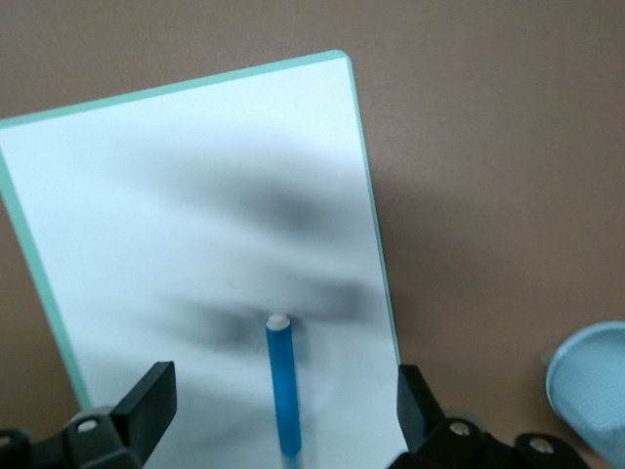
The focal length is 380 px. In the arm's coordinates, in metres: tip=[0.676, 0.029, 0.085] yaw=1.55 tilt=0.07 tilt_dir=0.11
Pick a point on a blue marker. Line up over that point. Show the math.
Blue marker: at (281, 391)
Going straight down, the gripper lands at: (295, 304)
Gap right in the picture ≈ -0.010 m
Gap up in the picture ≈ -0.055 m
Picture right, in the arm's axes = (cos(yaw), sin(yaw)) = (cos(1.55), sin(1.55)) = (0.021, 1.000)
Picture up, in the arm's axes = (-sin(yaw), cos(yaw)) = (-1.000, 0.021)
Move = gap right × picture right + gap up × picture up = -0.010 × (0.021, 1.000) + (-0.055) × (-1.000, 0.021) = (0.055, -0.011) m
New position = tip + move = (0.676, 0.029) + (0.055, -0.011) = (0.731, 0.018) m
Length of the move = √(0.055² + (-0.011)²) = 0.056 m
Lined up to begin with (within 0.02 m)? 0.056 ≥ 0.02, so no
